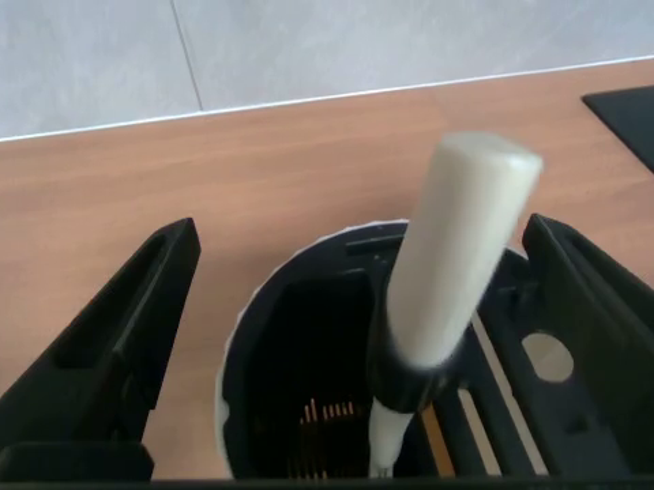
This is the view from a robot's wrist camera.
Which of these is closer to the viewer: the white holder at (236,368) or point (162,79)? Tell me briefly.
Going with the white holder at (236,368).

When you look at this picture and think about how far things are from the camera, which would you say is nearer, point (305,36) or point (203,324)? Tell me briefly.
The nearer one is point (203,324).

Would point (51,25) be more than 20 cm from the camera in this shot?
yes

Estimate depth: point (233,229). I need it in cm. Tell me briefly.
Its depth is about 45.5 cm.

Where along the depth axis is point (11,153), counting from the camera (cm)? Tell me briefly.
The depth is 52.9 cm.

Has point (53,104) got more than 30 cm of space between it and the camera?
yes

